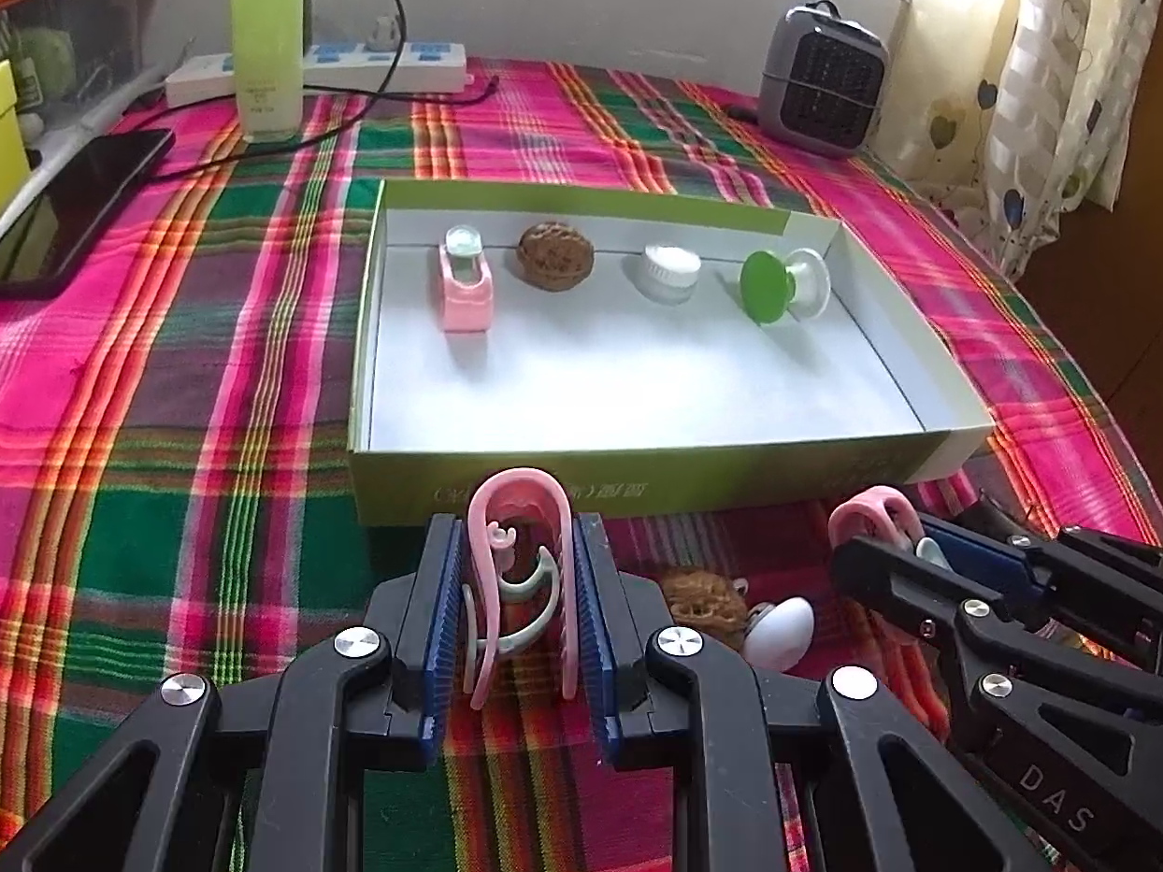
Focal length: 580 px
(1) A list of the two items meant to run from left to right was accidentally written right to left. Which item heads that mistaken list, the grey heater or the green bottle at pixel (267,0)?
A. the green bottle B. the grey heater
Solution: B. the grey heater
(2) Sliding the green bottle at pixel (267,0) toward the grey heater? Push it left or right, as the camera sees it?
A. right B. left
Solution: A. right
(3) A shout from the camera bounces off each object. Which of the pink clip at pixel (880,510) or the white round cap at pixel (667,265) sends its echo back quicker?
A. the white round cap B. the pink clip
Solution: B. the pink clip
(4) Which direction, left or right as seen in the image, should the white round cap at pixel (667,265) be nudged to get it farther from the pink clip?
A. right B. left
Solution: B. left
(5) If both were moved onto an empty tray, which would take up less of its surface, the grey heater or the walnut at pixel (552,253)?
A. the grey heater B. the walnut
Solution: B. the walnut
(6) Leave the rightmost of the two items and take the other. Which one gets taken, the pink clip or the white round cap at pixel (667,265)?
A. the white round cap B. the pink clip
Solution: A. the white round cap
